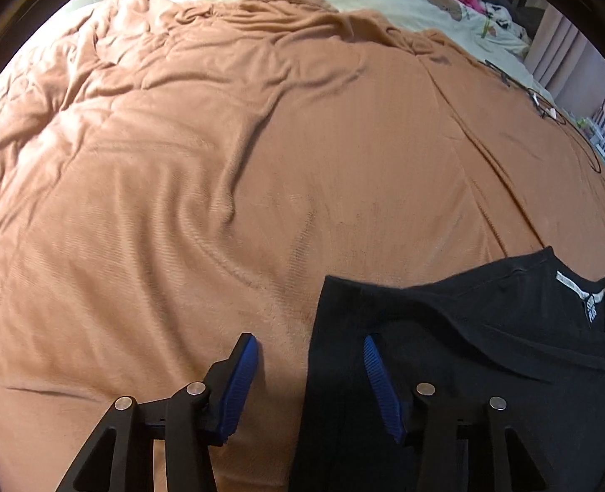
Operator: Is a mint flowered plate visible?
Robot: no
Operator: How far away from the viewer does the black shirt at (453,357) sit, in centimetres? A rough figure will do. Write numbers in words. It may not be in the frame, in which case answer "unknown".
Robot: eleven centimetres
